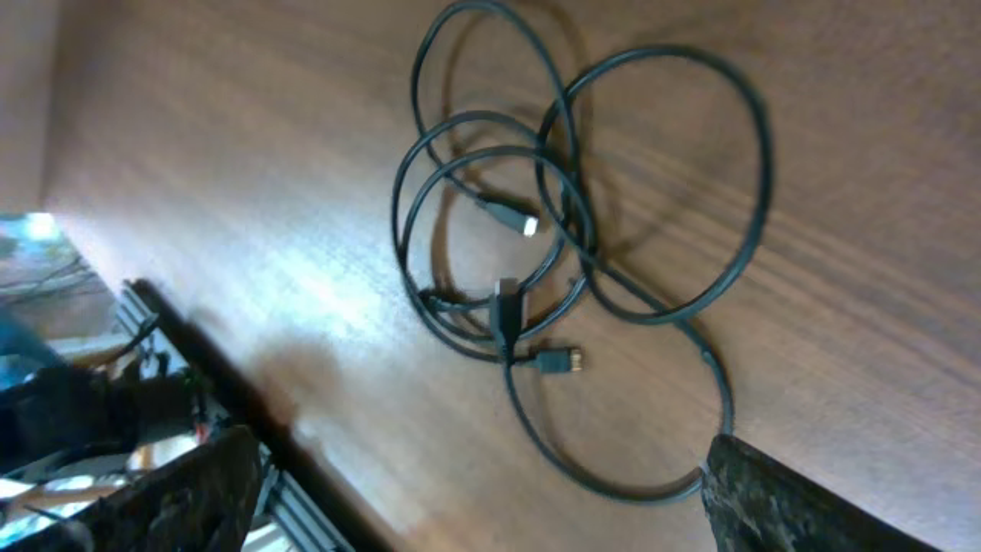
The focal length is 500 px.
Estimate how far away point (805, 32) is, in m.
0.228
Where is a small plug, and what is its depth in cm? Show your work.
Location: (557, 361)
Edges: (534, 361), (581, 361)
Apparent size = 581 - 534 = 47 px
Real size ~ 2.8 cm
Depth = focal length * real size / apparent size = 500 * 2.8 / 47 = 29.8 cm
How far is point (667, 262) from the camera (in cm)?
26.7
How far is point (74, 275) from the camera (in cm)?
214.3
